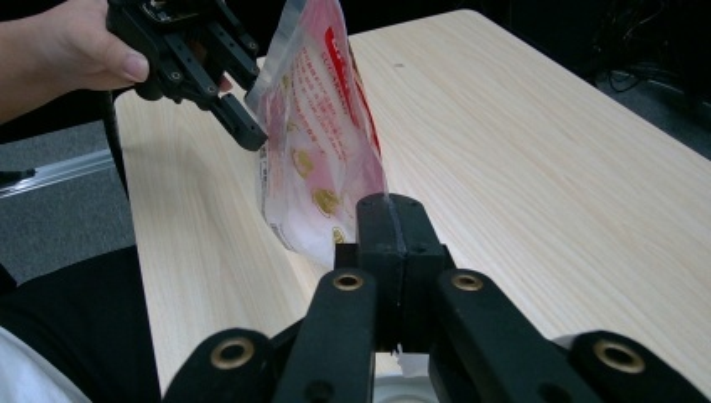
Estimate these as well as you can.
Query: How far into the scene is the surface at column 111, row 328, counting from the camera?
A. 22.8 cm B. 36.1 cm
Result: B. 36.1 cm
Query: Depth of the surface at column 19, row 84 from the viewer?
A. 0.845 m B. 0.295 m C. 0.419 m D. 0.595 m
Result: B. 0.295 m
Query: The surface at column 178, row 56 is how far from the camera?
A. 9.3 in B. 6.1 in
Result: A. 9.3 in
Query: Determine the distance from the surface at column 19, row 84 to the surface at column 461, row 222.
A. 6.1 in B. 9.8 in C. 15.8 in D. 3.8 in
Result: C. 15.8 in
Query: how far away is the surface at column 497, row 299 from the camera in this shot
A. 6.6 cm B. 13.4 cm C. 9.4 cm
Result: A. 6.6 cm
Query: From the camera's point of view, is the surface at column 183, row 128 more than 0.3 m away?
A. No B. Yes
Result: B. Yes
